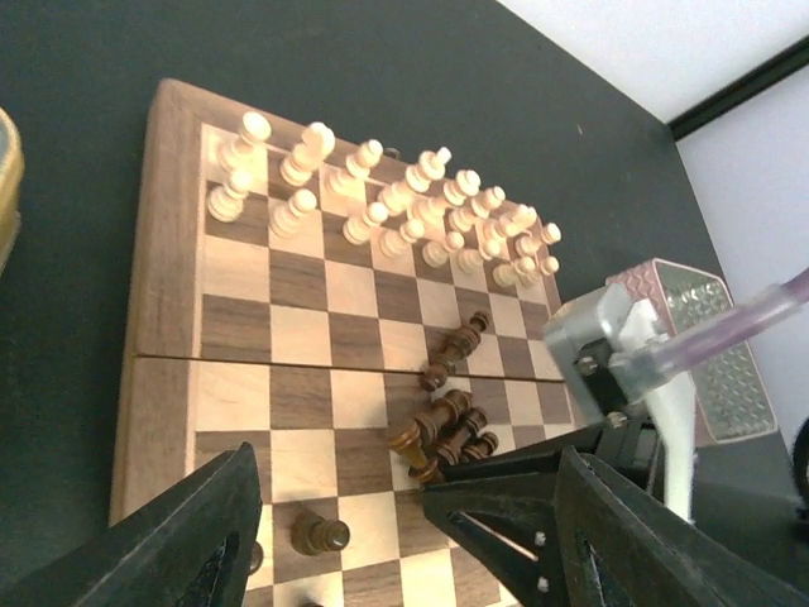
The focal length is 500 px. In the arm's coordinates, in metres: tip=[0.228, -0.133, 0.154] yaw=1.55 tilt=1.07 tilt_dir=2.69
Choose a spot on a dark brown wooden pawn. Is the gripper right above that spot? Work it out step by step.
Dark brown wooden pawn: pixel (448, 449)
Where the gripper would land: (189, 518)
Offset right in the image ≈ 0.106 m
Offset up in the image ≈ 0.035 m
Image right, in the arm's axes = (cos(yaw), sin(yaw)) = (cos(1.55), sin(1.55)) = (0.021, 1.000)
Image up, in the arm's axes = (-sin(yaw), cos(yaw)) = (-1.000, 0.021)
Move = offset right × image right + offset up × image up = 0.106 × (0.021, 1.000) + 0.035 × (-1.000, 0.021) = (-0.033, 0.107) m
Target = tip + move = (0.228, -0.133) + (-0.033, 0.107) = (0.195, -0.026) m
Length of the move = √((-0.033)² + 0.107²) = 0.112 m
Lined up (within 0.02 m)? 0.112 ≥ 0.02, so no
